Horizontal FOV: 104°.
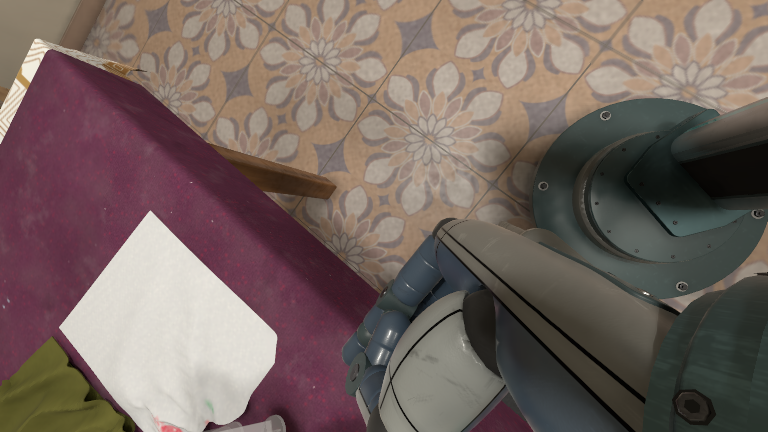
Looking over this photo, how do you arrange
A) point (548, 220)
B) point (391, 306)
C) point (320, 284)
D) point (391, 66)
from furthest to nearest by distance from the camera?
1. point (391, 66)
2. point (548, 220)
3. point (320, 284)
4. point (391, 306)

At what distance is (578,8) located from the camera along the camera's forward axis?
88.9cm

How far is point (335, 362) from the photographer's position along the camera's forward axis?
25.5cm

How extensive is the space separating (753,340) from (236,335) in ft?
1.039

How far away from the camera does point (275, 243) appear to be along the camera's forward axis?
0.292m

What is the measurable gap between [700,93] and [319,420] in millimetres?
1181

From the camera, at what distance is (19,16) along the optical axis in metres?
1.189

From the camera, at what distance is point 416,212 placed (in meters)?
1.005

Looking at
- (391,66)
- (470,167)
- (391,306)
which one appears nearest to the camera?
(391,306)

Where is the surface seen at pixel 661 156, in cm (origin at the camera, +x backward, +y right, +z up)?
(-70.7, 64.9, 13.9)

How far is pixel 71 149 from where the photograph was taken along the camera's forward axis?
33.2cm

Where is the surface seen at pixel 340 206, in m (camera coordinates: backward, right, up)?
(-1.071, -0.154, 0.034)

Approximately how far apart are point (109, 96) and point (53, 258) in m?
0.192

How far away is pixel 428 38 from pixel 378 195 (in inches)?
21.34

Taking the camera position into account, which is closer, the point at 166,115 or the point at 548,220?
the point at 166,115

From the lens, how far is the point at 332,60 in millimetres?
1080

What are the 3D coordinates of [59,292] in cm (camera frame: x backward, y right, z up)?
(-33.6, -36.1, -8.5)

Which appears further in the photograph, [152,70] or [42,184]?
[152,70]

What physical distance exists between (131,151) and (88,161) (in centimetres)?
6.1

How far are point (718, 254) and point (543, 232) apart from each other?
0.648m

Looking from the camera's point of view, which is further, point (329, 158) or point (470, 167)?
point (329, 158)

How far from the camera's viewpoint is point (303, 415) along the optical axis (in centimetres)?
26.2

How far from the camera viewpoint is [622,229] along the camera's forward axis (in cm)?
74.0
